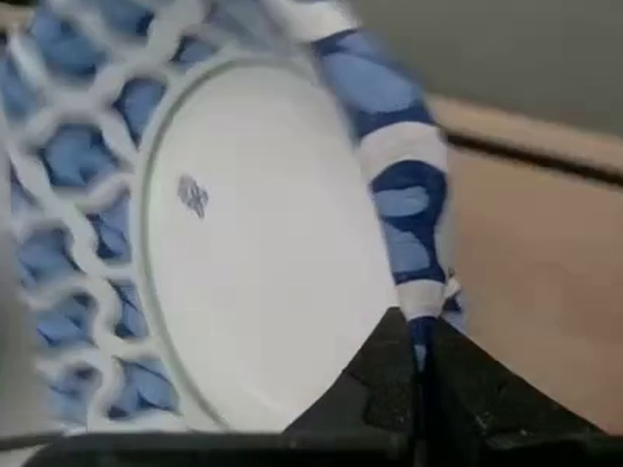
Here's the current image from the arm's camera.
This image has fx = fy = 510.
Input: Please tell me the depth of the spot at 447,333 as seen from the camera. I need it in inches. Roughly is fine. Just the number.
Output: 3
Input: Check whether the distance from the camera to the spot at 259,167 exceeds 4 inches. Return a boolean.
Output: true
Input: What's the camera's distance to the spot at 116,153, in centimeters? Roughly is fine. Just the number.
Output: 19
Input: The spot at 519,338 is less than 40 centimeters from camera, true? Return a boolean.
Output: true
